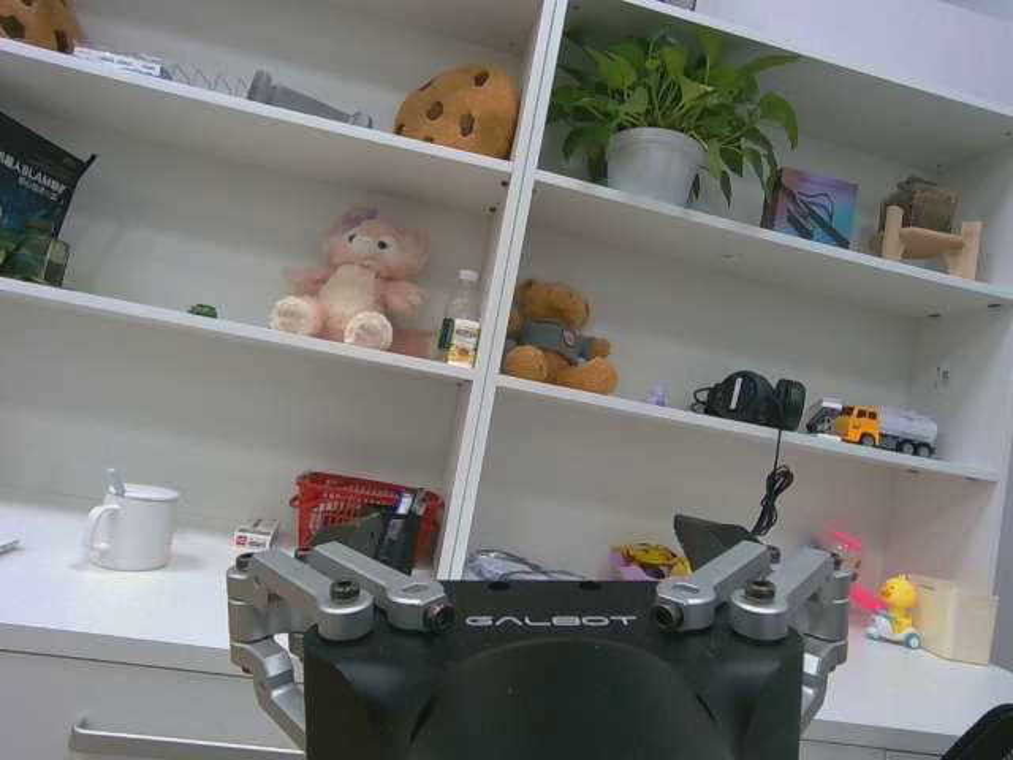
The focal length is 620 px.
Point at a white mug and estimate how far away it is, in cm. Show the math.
Pixel: (135, 526)
Opposite edges: (123, 570), (138, 485)
Size in pixels = sqrt((138 - 123)^2 + (570 - 485)^2) = 86 px
Physical size ≈ 10.6 cm
Distance = focal length * physical size / size in pixels = 620 * 10.6 / 86 = 76.4 cm
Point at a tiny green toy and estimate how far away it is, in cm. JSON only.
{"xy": [200, 311], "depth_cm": 96.8}
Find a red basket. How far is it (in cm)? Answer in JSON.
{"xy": [356, 504], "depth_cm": 100.0}
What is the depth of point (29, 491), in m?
1.072
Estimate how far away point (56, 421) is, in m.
1.098
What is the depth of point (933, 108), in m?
1.190
